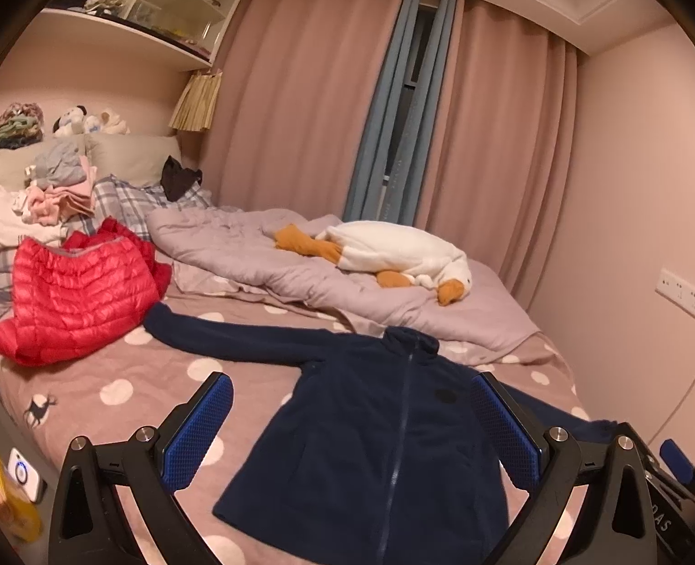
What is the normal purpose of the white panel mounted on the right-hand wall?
Supplying electricity to plugged-in devices.
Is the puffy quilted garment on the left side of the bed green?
No, the puffy quilted garment on the left is red.
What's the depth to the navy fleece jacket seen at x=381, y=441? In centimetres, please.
39.8
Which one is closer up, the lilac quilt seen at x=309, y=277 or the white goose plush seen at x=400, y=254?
lilac quilt
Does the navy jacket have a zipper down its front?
Yes, it does.
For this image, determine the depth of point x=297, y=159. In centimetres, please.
149.1
